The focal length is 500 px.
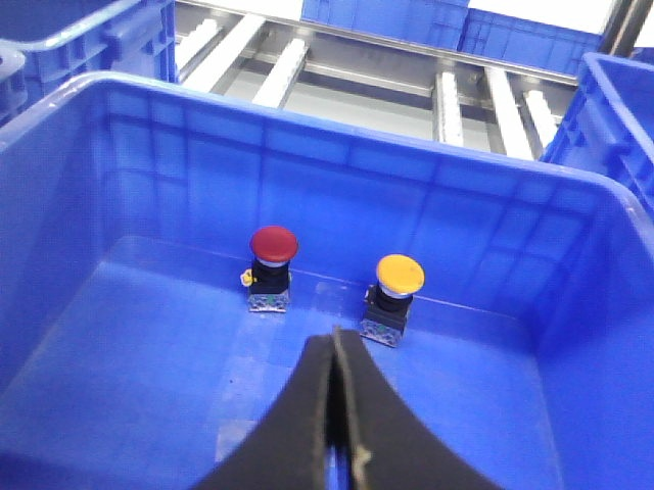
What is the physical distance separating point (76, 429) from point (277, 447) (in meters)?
0.331

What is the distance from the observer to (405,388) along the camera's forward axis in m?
0.405

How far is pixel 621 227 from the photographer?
36.1 centimetres

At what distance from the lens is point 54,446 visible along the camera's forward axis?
331 millimetres

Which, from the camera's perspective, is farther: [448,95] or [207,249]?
[448,95]

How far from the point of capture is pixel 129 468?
0.333m

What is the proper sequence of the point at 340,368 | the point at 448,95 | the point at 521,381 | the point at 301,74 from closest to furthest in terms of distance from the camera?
the point at 340,368, the point at 521,381, the point at 448,95, the point at 301,74

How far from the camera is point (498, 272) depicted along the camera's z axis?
447 mm

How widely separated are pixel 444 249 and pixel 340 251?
0.092 m

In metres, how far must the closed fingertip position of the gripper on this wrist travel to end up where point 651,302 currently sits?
0.278

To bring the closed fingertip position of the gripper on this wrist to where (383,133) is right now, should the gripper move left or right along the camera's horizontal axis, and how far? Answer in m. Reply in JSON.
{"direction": "right", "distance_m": 0.043}

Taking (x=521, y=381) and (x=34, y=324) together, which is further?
(x=521, y=381)

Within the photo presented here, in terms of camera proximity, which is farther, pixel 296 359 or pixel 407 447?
pixel 296 359

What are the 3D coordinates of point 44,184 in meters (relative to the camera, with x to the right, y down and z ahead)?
(-0.193, -0.034, 0.350)

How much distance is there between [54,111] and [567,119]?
0.589 m

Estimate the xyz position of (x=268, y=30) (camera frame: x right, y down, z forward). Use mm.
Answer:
(-114, -415, 1033)

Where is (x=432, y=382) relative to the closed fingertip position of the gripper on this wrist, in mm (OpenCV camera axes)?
(86, 90, 295)

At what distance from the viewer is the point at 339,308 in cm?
45.7

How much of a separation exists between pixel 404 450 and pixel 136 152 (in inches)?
16.00

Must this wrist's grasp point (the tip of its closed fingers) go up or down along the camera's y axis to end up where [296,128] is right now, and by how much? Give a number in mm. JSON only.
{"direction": "up", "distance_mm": 113}

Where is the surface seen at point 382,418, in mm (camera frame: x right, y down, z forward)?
(9, 29, 78)

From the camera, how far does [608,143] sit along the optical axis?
50.4cm

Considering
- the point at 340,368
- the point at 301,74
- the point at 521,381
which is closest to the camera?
the point at 340,368

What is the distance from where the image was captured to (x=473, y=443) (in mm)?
377

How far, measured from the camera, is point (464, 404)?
400 mm

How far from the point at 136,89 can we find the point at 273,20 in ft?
2.344

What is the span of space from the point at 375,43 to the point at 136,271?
764 mm
